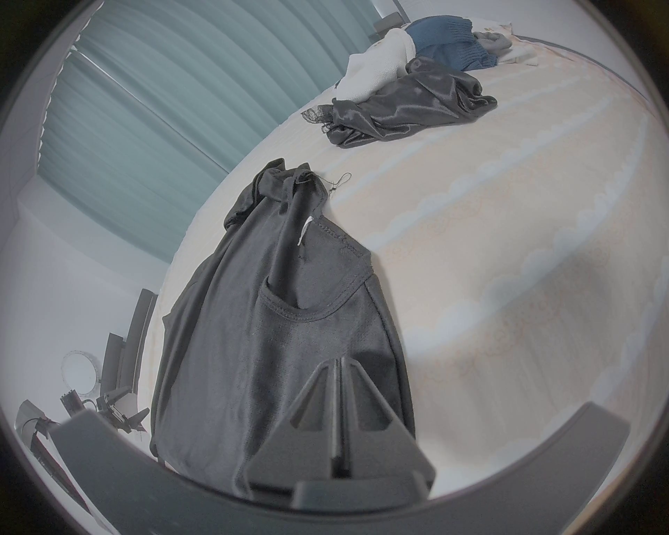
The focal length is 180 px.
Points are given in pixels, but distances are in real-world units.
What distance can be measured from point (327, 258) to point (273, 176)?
0.542 ft

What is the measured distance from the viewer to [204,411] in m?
0.14

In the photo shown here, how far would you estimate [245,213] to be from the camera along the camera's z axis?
0.27 m

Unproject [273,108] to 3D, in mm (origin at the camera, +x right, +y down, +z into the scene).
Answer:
(-442, -1171, 1019)

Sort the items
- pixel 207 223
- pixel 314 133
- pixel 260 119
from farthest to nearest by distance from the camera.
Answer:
pixel 260 119 > pixel 207 223 > pixel 314 133

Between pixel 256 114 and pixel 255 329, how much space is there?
156.6 centimetres

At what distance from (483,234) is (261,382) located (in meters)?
0.18

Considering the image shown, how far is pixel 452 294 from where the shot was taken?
8.7 cm

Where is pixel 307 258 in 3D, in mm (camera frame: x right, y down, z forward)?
(-24, -8, 166)

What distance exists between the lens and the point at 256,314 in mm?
137

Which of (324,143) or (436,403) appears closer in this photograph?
(436,403)

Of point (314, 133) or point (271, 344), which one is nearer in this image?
point (271, 344)

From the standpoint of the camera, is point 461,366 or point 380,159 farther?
point 380,159

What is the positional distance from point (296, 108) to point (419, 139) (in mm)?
1427

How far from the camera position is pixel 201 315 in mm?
246

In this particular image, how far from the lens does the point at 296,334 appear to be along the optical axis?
0.13 meters

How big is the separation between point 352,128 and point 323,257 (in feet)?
0.64

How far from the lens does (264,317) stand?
0.13m

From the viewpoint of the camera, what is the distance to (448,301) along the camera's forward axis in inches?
3.42

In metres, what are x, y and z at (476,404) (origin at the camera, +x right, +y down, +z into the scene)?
(0.066, 0.064, 0.057)

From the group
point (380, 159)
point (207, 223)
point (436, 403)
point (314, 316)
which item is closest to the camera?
point (436, 403)

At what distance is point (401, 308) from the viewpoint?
0.329 feet

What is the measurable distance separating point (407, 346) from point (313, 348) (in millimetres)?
60
